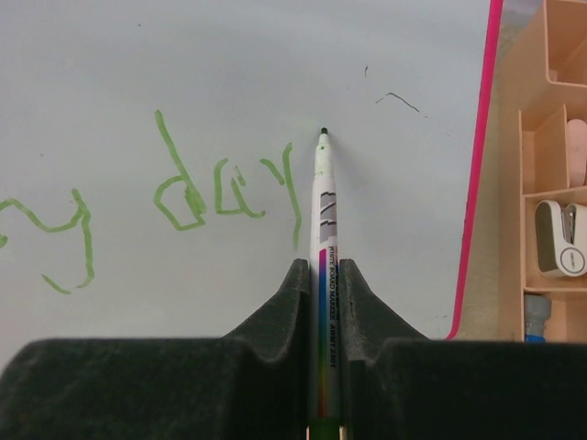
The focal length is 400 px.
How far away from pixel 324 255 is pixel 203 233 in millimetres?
97

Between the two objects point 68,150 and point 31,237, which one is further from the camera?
point 31,237

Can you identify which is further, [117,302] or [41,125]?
[117,302]

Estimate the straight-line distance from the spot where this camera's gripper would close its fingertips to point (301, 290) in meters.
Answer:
0.040

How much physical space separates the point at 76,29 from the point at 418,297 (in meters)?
0.238

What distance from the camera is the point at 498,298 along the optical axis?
13.55 inches

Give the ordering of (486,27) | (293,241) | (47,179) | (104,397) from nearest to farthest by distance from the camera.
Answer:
(104,397) → (486,27) → (47,179) → (293,241)

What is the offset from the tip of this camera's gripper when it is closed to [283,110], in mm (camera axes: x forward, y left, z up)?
(31, 16, 67)

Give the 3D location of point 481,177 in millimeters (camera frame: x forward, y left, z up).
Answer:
(376, -185, 42)

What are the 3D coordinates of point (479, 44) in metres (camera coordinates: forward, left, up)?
(0.171, -0.083, 0.078)

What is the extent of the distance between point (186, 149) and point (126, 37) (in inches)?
1.97

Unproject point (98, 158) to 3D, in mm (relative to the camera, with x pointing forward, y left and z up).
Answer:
(184, 85, 27)

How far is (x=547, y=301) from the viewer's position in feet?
1.013

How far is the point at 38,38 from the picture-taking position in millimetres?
154

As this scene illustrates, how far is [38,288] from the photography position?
223mm

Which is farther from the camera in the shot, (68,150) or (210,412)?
(68,150)

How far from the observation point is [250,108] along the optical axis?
178mm

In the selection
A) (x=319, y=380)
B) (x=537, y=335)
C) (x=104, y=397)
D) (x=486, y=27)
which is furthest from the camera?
(x=537, y=335)

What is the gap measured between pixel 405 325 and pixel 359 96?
0.124 meters

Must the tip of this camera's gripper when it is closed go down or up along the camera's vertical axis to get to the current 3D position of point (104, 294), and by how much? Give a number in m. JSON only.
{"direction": "down", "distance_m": 0.024}

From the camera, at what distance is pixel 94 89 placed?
16.6cm

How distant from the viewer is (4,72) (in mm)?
160

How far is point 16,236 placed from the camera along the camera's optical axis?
203mm

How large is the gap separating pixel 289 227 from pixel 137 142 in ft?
0.280

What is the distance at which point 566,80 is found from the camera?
379 millimetres

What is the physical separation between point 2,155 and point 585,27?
1.465 ft

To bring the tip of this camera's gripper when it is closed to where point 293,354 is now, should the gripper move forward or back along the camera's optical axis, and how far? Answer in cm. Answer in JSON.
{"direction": "back", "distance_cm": 7.3}
